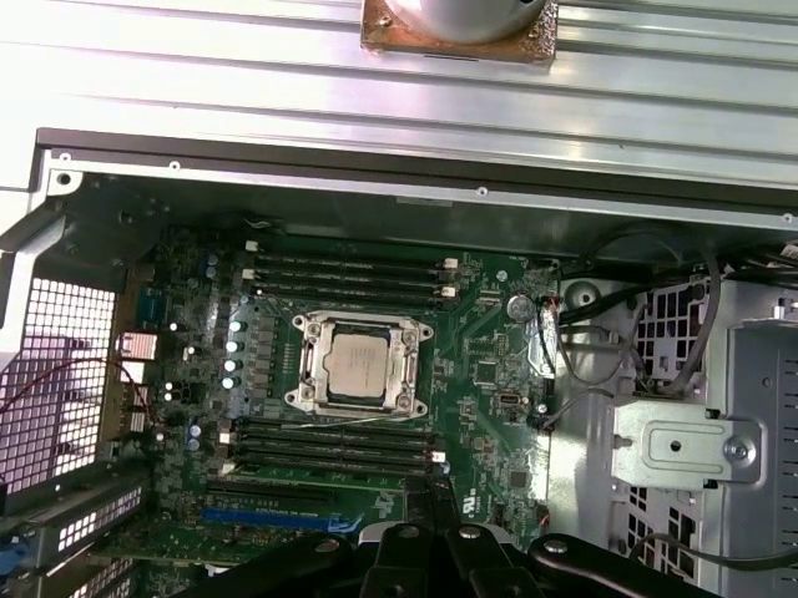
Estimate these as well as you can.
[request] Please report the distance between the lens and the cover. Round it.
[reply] Approximately 35 centimetres.
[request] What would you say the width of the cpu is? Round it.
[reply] Approximately 4 centimetres.
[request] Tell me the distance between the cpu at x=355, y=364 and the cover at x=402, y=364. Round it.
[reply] Approximately 3 centimetres.
